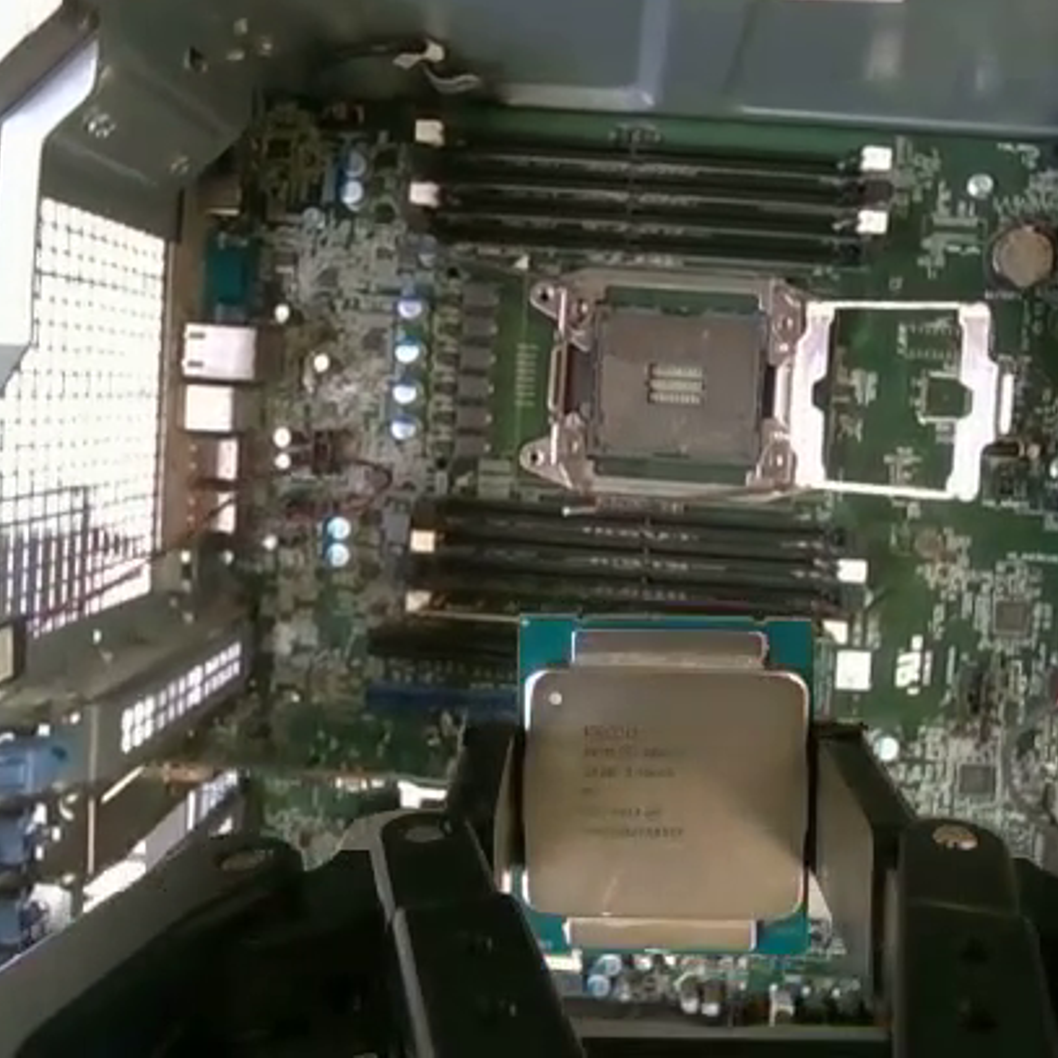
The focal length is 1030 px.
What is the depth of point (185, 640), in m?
0.317
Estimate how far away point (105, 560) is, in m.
0.293
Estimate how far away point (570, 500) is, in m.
0.356
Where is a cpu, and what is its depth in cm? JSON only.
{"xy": [669, 783], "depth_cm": 15.7}
